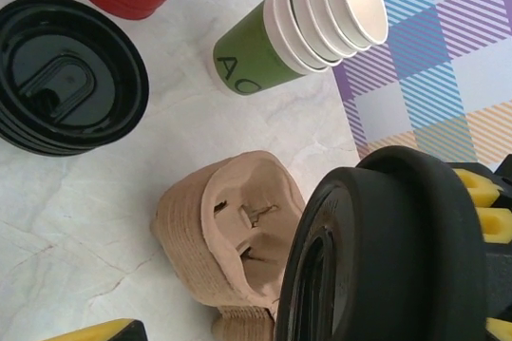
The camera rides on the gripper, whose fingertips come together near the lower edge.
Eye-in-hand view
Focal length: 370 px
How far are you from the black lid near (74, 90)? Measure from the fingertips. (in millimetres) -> 230 millimetres
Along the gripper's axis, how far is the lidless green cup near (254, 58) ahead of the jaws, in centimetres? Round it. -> 31 centimetres
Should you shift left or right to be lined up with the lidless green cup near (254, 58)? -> Left
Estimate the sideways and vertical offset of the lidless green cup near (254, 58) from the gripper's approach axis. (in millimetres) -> 42 millimetres to the left / 36 millimetres up
